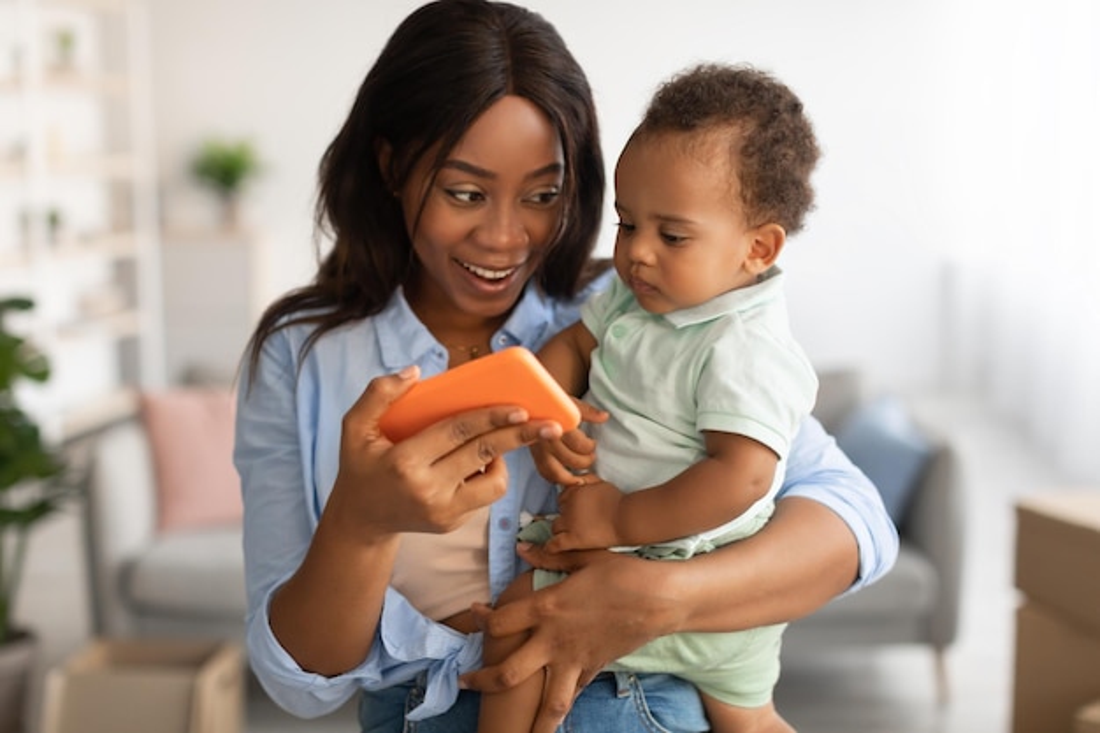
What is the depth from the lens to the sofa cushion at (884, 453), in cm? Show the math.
Edges: (854, 409), (913, 492)
Real size across the view ~ 27.5 cm
Size in pixels = sqrt((913 - 854)**2 + (492 - 409)**2) = 102 px
Focal length ~ 1480 px
Distance = focal length * real size / size in pixels = 1480 * 27.5 / 102 = 399.0 cm
